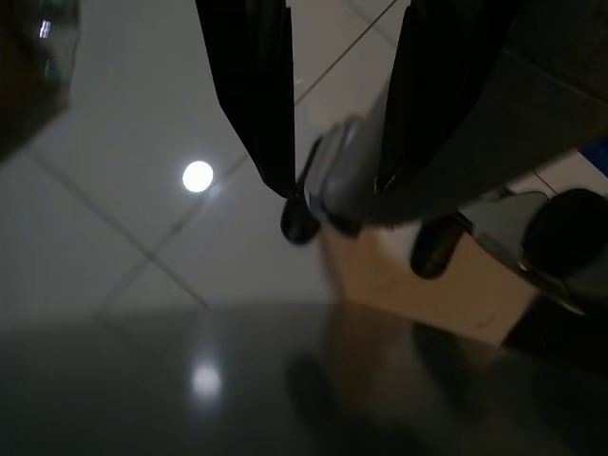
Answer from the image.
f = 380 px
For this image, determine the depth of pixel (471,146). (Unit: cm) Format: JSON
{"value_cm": 13.0}

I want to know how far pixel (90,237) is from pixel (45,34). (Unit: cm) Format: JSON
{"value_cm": 31.4}

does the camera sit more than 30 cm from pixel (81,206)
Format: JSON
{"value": true}

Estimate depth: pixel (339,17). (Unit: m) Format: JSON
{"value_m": 0.610}

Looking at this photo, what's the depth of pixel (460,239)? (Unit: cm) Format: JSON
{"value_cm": 64.9}

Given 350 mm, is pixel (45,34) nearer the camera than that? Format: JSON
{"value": false}

